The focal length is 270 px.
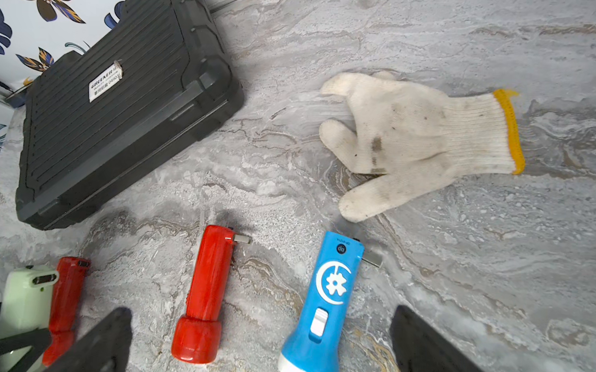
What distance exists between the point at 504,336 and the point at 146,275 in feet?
1.211

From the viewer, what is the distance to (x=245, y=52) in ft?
1.294

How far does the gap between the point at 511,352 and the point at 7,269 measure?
70.5 cm

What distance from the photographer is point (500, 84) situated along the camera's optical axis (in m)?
0.282

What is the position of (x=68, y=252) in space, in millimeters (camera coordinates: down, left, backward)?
(100, 367, -384)

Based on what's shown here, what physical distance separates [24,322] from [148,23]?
0.379 meters

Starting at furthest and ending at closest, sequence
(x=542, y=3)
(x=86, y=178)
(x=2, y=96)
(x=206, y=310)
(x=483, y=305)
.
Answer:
1. (x=2, y=96)
2. (x=86, y=178)
3. (x=542, y=3)
4. (x=206, y=310)
5. (x=483, y=305)

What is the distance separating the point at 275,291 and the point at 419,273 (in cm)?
13.7

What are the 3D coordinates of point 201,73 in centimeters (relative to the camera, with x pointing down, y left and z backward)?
(-12.5, 11.5, -29.5)

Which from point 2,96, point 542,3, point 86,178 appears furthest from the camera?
point 2,96

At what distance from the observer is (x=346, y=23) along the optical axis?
354 mm

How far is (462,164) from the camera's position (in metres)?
0.257

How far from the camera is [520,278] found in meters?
0.237

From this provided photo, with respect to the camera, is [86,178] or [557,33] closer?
[557,33]

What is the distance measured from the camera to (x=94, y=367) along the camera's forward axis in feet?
0.230

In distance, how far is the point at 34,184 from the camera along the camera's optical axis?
33.6 centimetres

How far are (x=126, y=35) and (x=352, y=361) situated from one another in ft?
1.623

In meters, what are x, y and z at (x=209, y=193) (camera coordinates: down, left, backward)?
(0.009, 0.120, -0.341)

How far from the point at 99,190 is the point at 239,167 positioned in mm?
207

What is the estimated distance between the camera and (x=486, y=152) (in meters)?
0.255

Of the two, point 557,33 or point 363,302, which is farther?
point 557,33

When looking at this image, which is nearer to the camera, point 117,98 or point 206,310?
point 206,310

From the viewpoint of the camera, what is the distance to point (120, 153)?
1.022ft
